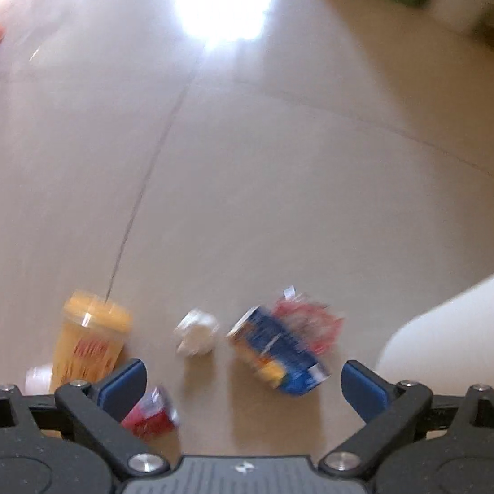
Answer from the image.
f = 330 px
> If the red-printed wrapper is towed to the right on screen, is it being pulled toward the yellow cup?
no
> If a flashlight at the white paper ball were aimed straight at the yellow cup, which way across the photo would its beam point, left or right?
left
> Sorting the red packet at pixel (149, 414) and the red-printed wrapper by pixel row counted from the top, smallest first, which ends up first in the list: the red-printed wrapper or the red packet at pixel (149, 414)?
the red-printed wrapper
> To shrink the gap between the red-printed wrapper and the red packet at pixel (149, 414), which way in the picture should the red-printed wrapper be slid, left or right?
left
